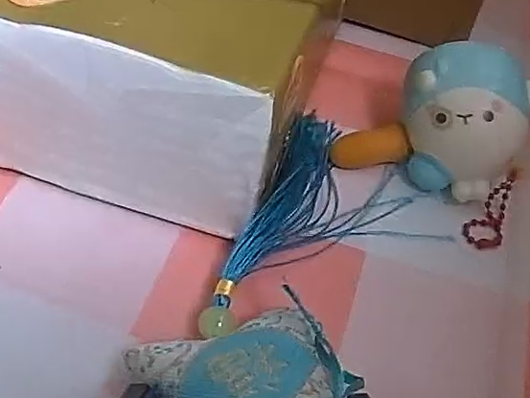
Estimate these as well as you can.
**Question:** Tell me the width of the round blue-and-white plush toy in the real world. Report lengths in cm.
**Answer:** 4.3 cm.

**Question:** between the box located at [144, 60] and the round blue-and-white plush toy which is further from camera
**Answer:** The round blue-and-white plush toy.

